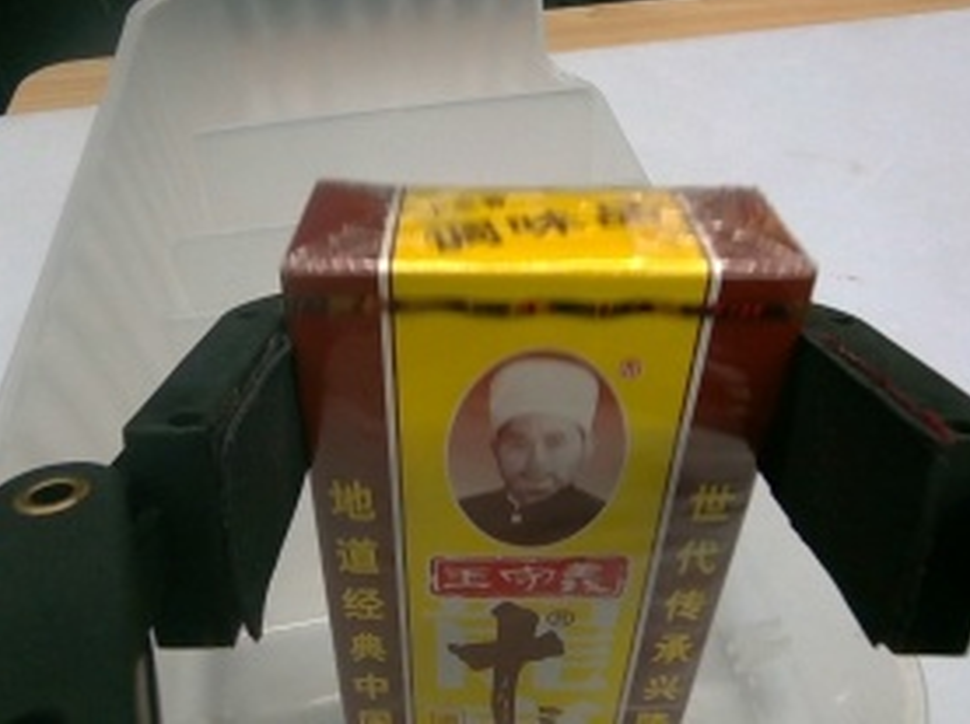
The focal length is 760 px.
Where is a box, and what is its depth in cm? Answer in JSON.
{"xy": [544, 330], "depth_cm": 7.8}
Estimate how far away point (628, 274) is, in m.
0.076
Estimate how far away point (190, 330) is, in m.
0.203
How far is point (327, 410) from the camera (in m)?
0.085
